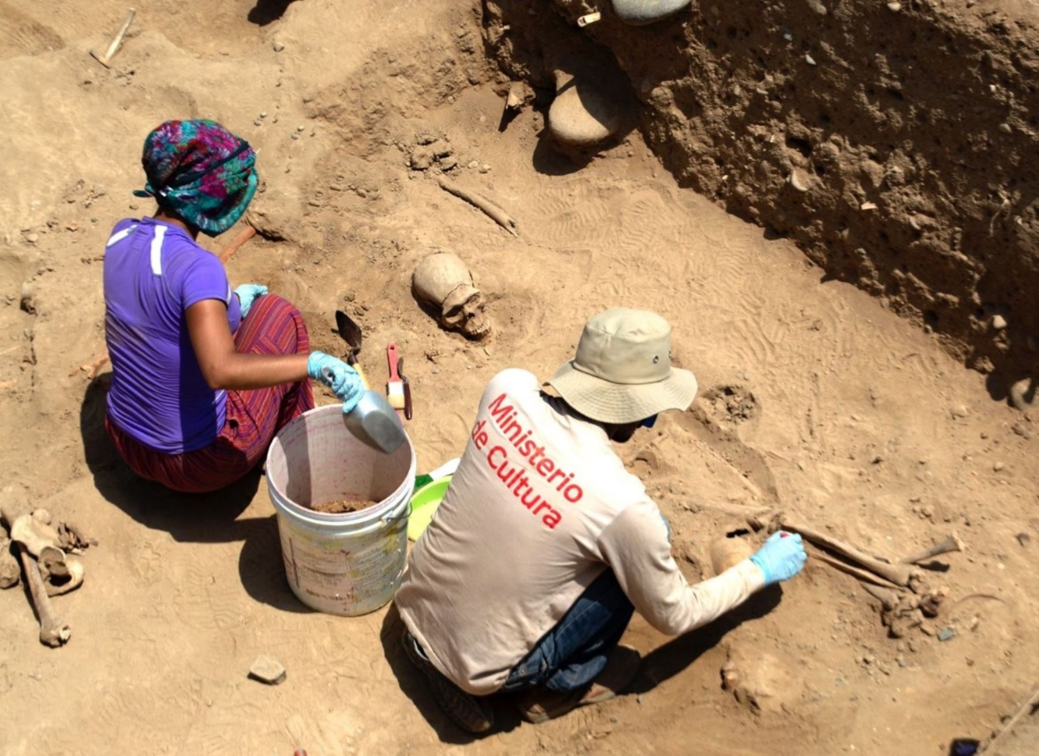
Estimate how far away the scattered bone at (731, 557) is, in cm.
358.2
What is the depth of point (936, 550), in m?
3.49
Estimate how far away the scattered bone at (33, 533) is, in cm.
361.1
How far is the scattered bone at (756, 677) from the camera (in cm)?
328.9
